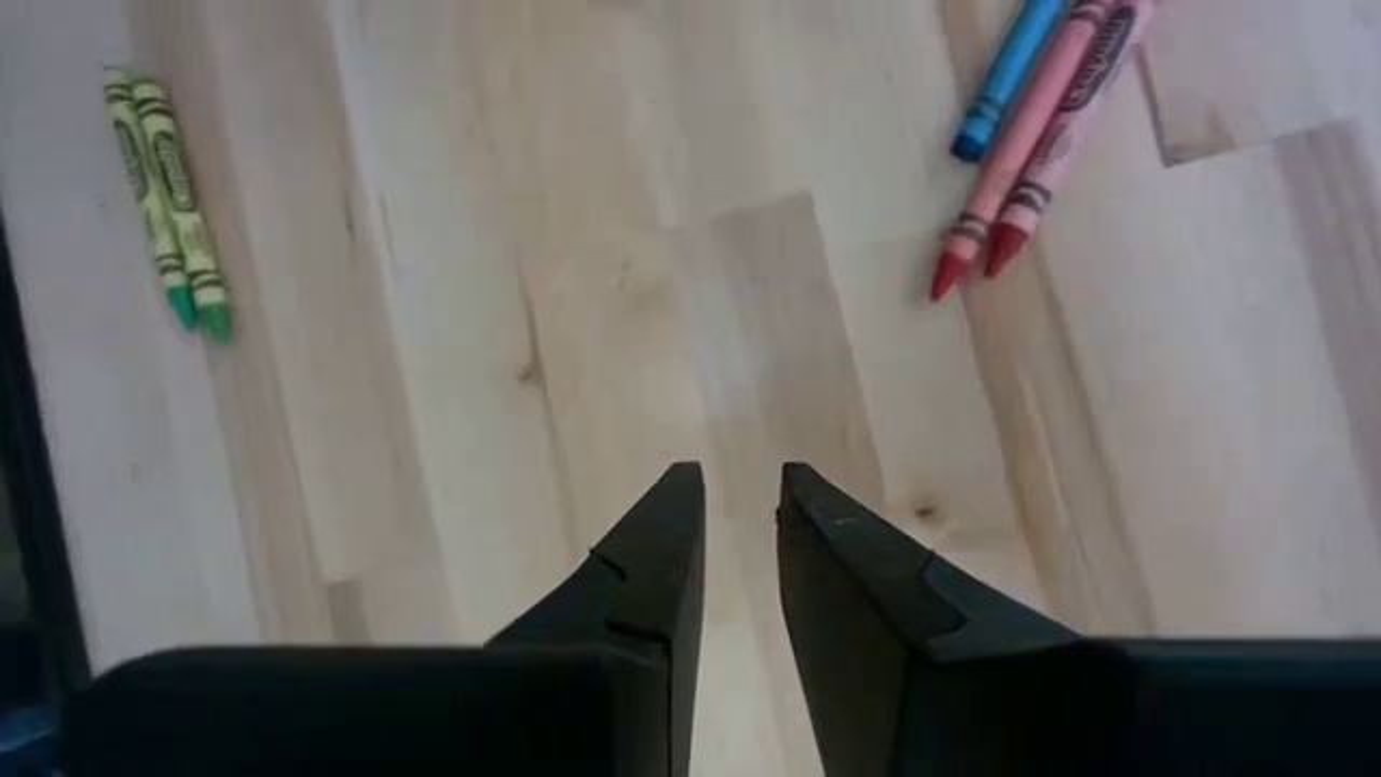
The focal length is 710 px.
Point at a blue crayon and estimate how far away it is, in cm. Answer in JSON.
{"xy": [989, 111], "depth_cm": 18.0}
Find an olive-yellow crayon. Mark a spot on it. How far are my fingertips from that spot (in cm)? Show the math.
Where the fingertips would meet: pixel (754, 503), depth ≈ 10.9 cm
Olive-yellow crayon: pixel (152, 98), depth ≈ 22.9 cm
Forward = object depth - fingertip depth = 22.9 - 10.9 = 12.0 cm
Right of the fingertips ≈ -18.6 cm
Down from the fingertips ≈ -11.2 cm
Straight-line distance = sqrt(forward^2 + right^2 + down^2) = sqrt(12.0^2 + (-18.6)^2 + (-11.2)^2) = 24.8 cm
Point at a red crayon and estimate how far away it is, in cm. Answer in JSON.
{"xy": [1125, 31], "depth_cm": 17.4}
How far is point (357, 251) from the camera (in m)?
0.221
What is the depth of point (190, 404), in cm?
23.2
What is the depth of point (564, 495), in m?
0.208
